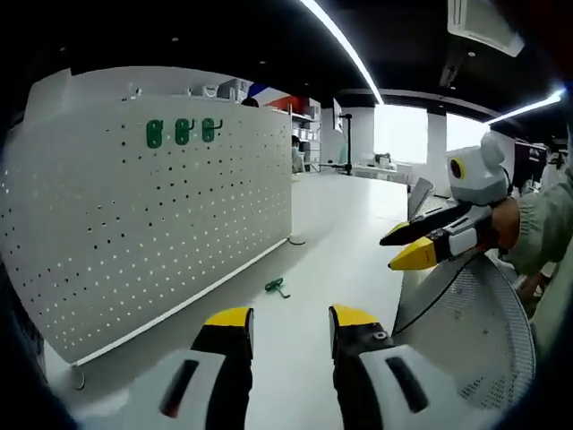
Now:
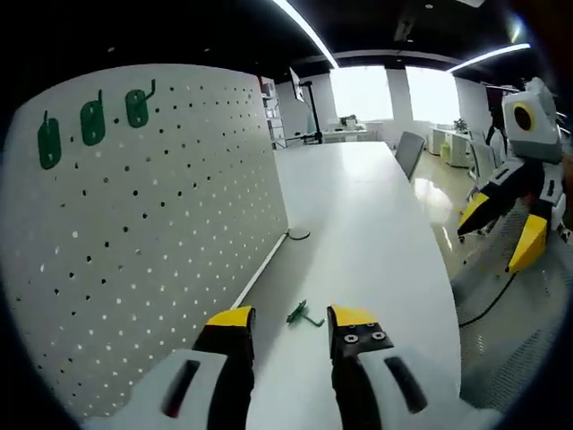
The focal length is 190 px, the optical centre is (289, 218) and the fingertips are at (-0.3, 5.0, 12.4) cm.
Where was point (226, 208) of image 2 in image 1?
[239, 208]
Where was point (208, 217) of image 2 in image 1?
[224, 210]
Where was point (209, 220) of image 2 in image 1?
[225, 213]
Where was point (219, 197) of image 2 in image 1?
[236, 199]
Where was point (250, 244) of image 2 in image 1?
[250, 238]
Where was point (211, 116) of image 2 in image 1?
[251, 144]
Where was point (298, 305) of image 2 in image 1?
[275, 280]
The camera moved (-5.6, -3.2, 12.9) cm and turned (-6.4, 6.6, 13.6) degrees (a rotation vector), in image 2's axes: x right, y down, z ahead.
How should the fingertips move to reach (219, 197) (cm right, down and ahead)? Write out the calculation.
Match in image 1: (236, 199)
Lens distortion: too large to triangulate
Depth: about 25.3 cm
Right of the camera: about -9.8 cm
Down from the camera: about -3.0 cm
Offset = (right, down, depth) - fingertips = (-9.8, -3.0, 25.3) - (-0.3, 5.0, 12.4) = (-9.5, -8.0, 12.9) cm
Between the fingers? no
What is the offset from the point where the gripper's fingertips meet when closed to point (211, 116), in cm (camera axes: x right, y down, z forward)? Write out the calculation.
Match in image 1: (251, 144)
Lens distortion: too large to triangulate
Depth: about 22.1 cm
Right of the camera: about -10.8 cm
Down from the camera: about -14.2 cm
Offset = (right, down, depth) - fingertips = (-10.8, -14.2, 22.1) - (-0.3, 5.0, 12.4) = (-10.5, -19.2, 9.7) cm
Between the fingers? no
